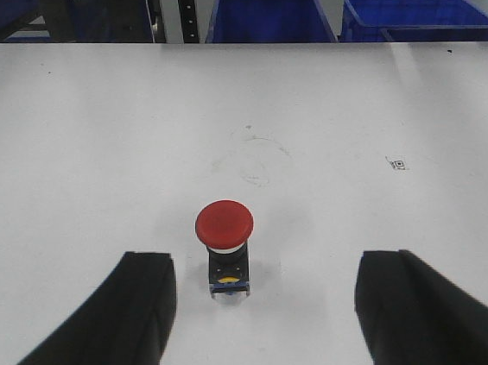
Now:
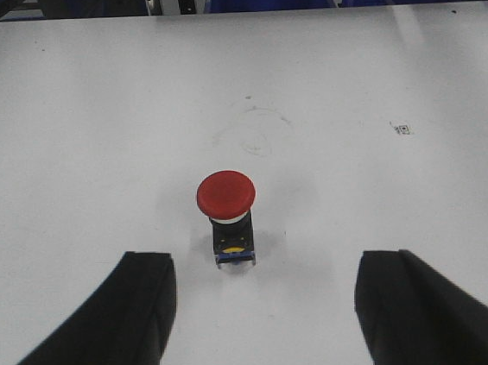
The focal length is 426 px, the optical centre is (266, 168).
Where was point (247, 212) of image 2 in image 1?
[244, 242]
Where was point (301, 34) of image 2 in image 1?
[301, 67]
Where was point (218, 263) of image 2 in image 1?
[213, 293]
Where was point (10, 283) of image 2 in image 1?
[3, 306]
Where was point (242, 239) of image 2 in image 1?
[237, 269]
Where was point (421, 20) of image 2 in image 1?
[418, 58]
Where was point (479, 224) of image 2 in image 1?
[472, 262]
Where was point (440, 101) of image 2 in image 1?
[435, 138]
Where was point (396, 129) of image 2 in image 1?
[392, 163]
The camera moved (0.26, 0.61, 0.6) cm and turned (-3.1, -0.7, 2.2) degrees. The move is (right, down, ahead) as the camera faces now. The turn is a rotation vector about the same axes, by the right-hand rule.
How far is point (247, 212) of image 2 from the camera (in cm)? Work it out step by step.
In image 1: (244, 242)
Lens distortion: small
With the camera's turn undone = (244, 242) rotated by (3.1, 0.7, -2.2) degrees = (252, 219)
Shift in y = 219 - 212 = 7 px, too small to triangulate
Depth by eye ≈ 28.5 cm
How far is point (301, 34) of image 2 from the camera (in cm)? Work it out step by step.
In image 1: (301, 67)
Lens distortion: small
With the camera's turn undone = (301, 67) rotated by (3.1, 0.7, -2.2) degrees = (302, 41)
Shift in y = 41 - 34 = 7 px, too small to triangulate
Depth by eye ≈ 51.7 cm
